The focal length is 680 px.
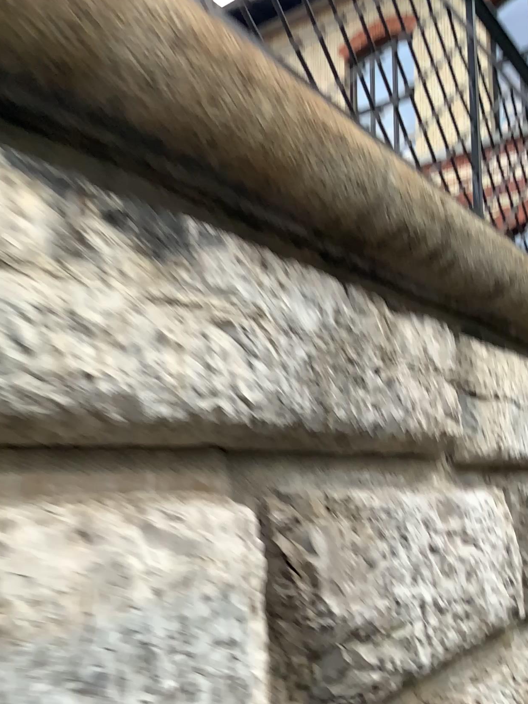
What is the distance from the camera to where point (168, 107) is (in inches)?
34.2

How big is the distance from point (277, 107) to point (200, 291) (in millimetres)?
297

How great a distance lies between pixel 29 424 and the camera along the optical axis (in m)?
0.75

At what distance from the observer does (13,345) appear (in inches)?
27.7

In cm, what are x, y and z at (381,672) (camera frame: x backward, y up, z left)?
(-117, -55, -20)

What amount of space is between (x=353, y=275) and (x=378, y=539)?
0.55m

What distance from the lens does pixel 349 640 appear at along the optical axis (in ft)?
3.68

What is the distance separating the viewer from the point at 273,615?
104 cm

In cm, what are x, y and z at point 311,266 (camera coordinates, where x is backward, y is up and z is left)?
(-135, 17, -10)

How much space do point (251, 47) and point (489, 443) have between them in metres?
1.20

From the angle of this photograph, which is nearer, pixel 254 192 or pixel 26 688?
pixel 26 688

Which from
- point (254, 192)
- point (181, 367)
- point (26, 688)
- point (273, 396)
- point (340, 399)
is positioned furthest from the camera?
point (340, 399)

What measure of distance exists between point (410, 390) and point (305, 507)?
1.33 feet

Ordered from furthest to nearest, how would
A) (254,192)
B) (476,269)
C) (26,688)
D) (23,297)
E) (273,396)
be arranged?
(476,269) > (254,192) > (273,396) > (23,297) > (26,688)

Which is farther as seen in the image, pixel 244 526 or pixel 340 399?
pixel 340 399

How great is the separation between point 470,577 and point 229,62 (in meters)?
1.20

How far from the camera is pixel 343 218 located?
1.24 metres

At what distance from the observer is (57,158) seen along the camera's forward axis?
0.89 metres

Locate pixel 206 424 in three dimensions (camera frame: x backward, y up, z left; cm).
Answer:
(-95, -10, 8)

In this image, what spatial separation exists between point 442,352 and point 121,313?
1000 millimetres

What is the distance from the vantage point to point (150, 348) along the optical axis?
2.80 ft

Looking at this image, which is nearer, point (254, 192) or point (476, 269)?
point (254, 192)

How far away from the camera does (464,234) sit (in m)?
1.54
